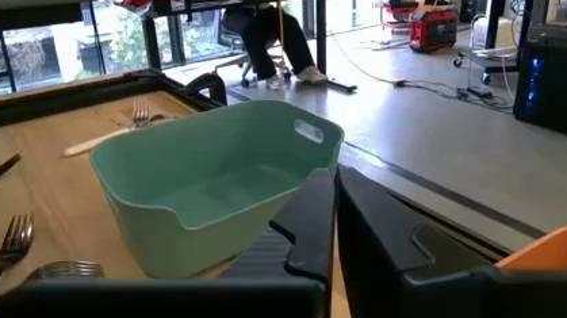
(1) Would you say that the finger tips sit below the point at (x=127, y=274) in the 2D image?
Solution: no
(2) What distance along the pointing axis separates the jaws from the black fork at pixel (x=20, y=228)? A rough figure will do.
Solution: 251 mm
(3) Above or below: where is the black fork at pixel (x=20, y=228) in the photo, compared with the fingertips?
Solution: below
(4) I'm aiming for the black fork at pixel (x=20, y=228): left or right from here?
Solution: left
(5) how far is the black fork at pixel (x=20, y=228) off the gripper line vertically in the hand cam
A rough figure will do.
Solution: down 192 mm
